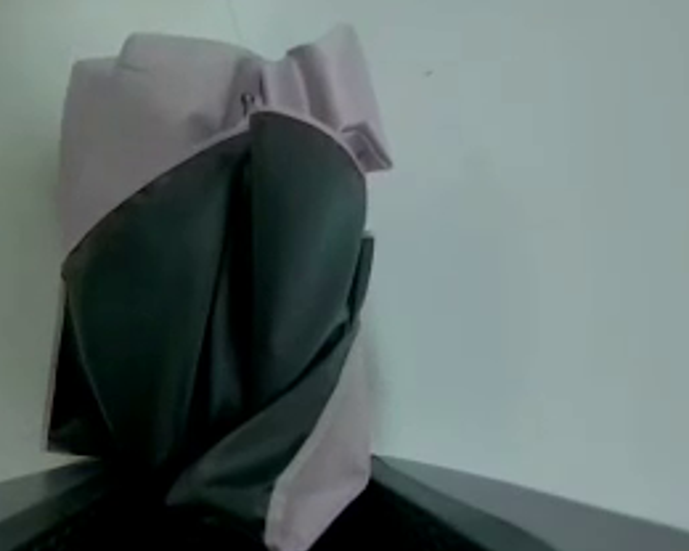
So how far away from us is pixel (x=560, y=268) in this picture? 5.2 inches
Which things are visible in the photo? Folded fabric, a pale surface, dark gripper parts
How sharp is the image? Somewhat soft and blurry
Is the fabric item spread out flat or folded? The fabric item is folded and bunched together.
Tell me: the point at (x=223, y=255) or pixel (x=160, y=6), which is nearer the camera? The point at (x=223, y=255)
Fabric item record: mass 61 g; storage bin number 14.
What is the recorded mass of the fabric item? 61 g
What's the distance from my viewpoint to pixel (x=271, y=19)? 6.5 inches
If you measured straight from pixel (x=271, y=19) to the point at (x=223, y=255) with a ruler, what would you get? 5.6 inches
